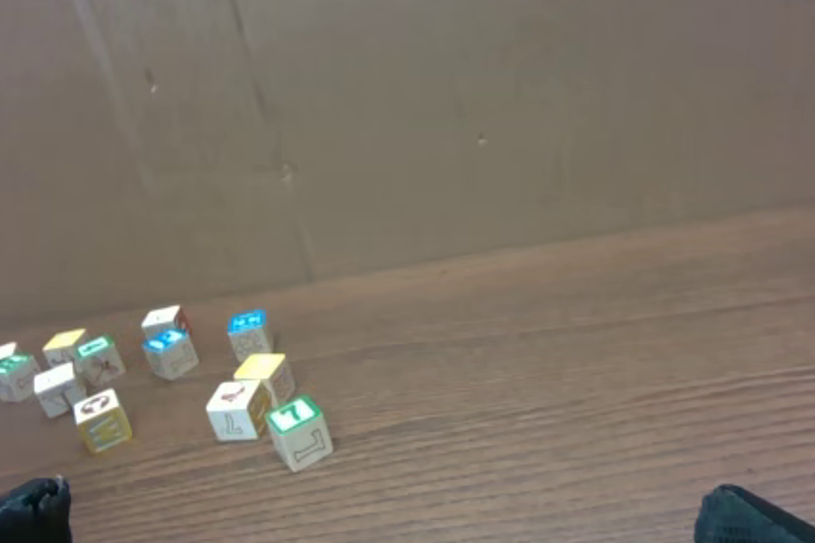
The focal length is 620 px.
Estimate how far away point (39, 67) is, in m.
0.581
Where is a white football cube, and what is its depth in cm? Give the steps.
Location: (240, 404)
Edge pixels: (238, 381), (238, 440)
Span in pixels = 440 − 381 = 59 px
Real span ≈ 4.0 cm
Distance = focal length × real span / span in pixels = 620 × 4.0 / 59 = 42.0 cm
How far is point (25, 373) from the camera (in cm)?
54.4
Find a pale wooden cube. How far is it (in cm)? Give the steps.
Location: (104, 425)
Edge pixels: (91, 398), (112, 446)
Span in pixels = √((112 − 91)² + (446 − 398)²) = 52 px
Real span ≈ 3.8 cm
Distance = focal length × real span / span in pixels = 620 × 3.8 / 52 = 45.3 cm
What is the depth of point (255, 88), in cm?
57.5
